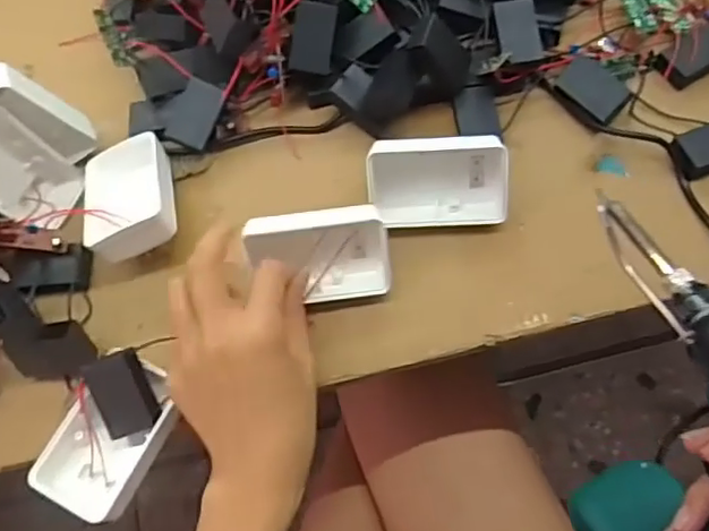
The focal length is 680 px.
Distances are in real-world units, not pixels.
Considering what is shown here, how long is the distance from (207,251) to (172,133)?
0.434 feet

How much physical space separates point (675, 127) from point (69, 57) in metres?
0.47

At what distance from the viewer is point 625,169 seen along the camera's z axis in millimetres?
464

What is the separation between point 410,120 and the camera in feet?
1.64

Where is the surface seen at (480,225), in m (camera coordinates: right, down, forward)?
(0.086, -0.027, 0.458)

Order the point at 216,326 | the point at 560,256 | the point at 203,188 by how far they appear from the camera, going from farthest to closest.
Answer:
the point at 203,188
the point at 560,256
the point at 216,326

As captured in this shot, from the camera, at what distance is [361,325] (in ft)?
1.47

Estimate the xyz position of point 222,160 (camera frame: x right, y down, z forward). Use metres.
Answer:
(-0.097, -0.078, 0.496)

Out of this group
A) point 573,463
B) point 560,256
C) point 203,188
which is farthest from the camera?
point 573,463

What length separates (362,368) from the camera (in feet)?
1.42

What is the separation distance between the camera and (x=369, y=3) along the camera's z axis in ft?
1.59

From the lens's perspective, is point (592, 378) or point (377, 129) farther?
point (592, 378)

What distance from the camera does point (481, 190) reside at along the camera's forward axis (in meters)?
0.45

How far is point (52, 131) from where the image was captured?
498 mm

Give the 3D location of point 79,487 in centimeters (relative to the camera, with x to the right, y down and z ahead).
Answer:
(-16.3, 13.2, 41.3)

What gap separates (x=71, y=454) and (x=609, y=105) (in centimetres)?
42.1

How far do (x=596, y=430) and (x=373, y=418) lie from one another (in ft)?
2.06

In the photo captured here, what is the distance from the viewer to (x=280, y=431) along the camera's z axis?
1.233ft

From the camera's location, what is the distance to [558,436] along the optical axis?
1.10 meters

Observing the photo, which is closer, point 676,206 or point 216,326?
point 216,326

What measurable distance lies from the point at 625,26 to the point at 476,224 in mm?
196

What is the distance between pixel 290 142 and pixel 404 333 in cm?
16.6

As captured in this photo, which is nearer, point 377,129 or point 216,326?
point 216,326
